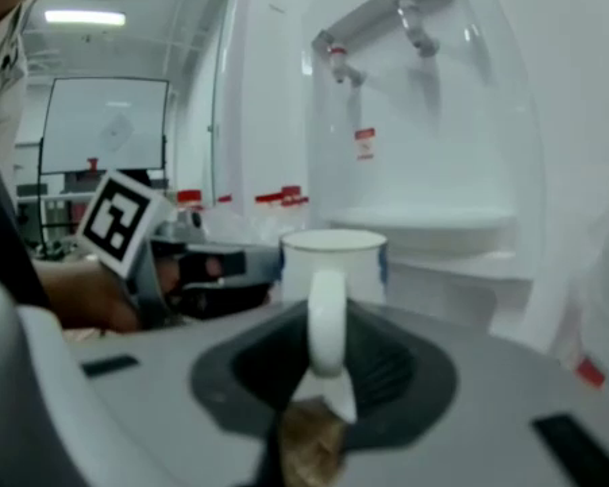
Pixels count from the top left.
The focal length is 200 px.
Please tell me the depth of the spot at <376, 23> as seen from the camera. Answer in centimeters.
17.2 centimeters.

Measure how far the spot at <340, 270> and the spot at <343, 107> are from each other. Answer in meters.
0.264 meters.

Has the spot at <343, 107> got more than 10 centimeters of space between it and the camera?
Yep.

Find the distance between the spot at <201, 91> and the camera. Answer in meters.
2.069 meters.

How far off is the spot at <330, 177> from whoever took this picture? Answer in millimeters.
297 millimeters.

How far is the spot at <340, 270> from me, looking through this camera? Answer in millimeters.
115 millimeters.

